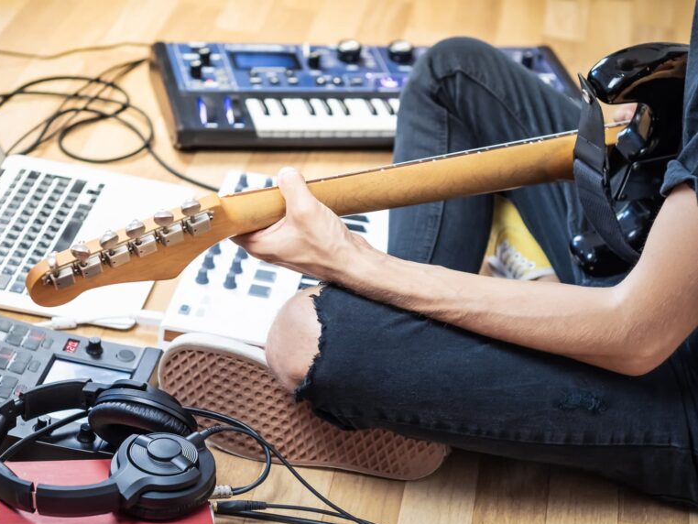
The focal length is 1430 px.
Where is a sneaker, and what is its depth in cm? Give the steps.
Pixel: (279, 413)
Opposite edges: (161, 358), (422, 476)
Size in pixels = √((422 - 161)² + (476 - 358)²) = 286 px
Actual size ≈ 27.5 cm
Depth = focal length × actual size / size in pixels = 1430 × 27.5 / 286 = 137.5 cm
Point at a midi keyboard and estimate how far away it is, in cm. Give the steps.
Pixel: (298, 91)
Opposite edges: (158, 98), (569, 80)
Size in pixels = √((569 - 158)² + (98 - 80)²) = 411 px
Actual size ≈ 51.5 cm
Depth = focal length × actual size / size in pixels = 1430 × 51.5 / 411 = 179.2 cm
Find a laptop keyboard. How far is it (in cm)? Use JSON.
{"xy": [26, 229], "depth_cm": 154.5}
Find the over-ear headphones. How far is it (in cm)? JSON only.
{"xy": [136, 463], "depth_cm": 121.2}
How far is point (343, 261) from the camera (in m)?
1.261
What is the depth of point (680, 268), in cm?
115.3
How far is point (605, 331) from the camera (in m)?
1.212
